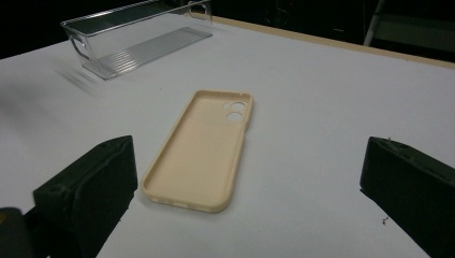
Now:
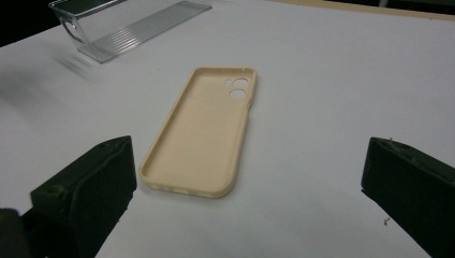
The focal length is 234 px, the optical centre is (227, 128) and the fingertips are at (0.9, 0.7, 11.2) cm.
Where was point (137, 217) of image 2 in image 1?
[136, 228]
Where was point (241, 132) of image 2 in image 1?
[238, 152]
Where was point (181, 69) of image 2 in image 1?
[182, 90]
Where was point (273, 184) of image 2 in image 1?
[267, 201]
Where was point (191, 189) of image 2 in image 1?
[190, 203]
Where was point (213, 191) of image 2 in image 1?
[210, 206]
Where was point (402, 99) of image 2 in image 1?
[385, 127]
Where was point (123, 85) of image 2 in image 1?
[127, 102]
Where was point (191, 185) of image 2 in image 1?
[190, 199]
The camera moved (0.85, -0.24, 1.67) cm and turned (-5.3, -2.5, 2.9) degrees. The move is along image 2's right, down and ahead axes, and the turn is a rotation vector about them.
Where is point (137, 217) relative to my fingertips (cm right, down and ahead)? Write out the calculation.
In image 1: (136, 228)
Lens distortion: small
With the camera's turn undone = (136, 228) rotated by (5.3, 2.5, -2.9) degrees = (155, 206)
Disparity in x = 155 - 137 = 18 px
Pixels from centre = 155 - 227 = -72 px
Depth = (focal length × move right - pixels from centre × move ahead) / disparity = (234 × 0.85 - (-72) × 1.67) / 18 = (198.9 - (-120.24)) / 18 = 319.14 / 18 = 17.7 cm
Right of the camera = (x - centre x) × depth / focal length = (137 - 227) × 17.7 / 234 = -6.8 cm
Down from the camera = (y - centre y) × depth / focal length = (217 - 128) × 17.7 / 234 = 6.7 cm
From the fingertips = (right, down, depth) - fingertips = (-6.8, 6.7, 17.7) - (0.9, 0.7, 11.2) = (-7.7, 6.0, 6.5) cm
Would the fingertips close on that exact spot? no
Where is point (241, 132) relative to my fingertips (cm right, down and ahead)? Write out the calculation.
In image 1: (238, 152)
Lens distortion: small
With the camera's turn undone = (238, 152) rotated by (5.3, 2.5, -2.9) degrees = (249, 129)
Disparity in x = 249 - 241 = 8 px, too small to triangulate
Depth ≈ 21.6 cm
Right of the camera = (x - centre x) × depth / focal length = (241 - 227) × 21.6 / 234 = 1.3 cm
Down from the camera = (y - centre y) × depth / focal length = (132 - 128) × 21.6 / 234 = 0.4 cm
From the fingertips = (right, down, depth) - fingertips = (1.3, 0.4, 21.6) - (0.9, 0.7, 11.2) = (0.4, -0.3, 10.4) cm
Would the fingertips close on that exact spot? no
